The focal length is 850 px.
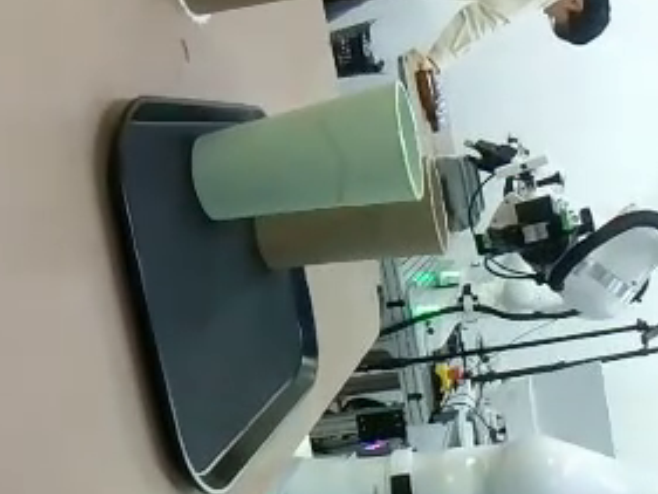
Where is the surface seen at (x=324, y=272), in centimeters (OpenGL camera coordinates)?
(-0.6, -3.0, -100.8)

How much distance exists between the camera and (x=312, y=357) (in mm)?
847

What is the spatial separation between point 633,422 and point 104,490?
3.448 m

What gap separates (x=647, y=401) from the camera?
11.384 feet

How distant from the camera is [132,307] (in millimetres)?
498

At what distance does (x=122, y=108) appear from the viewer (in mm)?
533

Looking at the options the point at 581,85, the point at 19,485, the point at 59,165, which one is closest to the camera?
the point at 19,485

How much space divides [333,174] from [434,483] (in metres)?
0.570

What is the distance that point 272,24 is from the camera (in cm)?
99.0

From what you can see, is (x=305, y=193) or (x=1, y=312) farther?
(x=305, y=193)

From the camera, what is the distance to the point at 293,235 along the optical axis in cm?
71.7

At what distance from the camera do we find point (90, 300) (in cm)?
45.1

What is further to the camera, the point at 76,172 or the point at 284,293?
the point at 284,293

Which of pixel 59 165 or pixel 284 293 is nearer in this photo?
pixel 59 165

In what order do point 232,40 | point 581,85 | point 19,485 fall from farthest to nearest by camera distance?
point 581,85, point 232,40, point 19,485

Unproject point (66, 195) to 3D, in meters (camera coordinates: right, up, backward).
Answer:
(-0.141, 0.029, -0.444)

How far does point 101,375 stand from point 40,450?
0.259 ft

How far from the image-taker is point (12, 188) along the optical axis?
0.392 metres

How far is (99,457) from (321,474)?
66.6 centimetres

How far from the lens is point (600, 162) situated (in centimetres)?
354.1

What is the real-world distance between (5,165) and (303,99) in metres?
0.723

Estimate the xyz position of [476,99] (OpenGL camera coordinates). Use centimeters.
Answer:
(62.2, 62.9, -353.4)

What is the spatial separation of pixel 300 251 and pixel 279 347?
0.321 ft
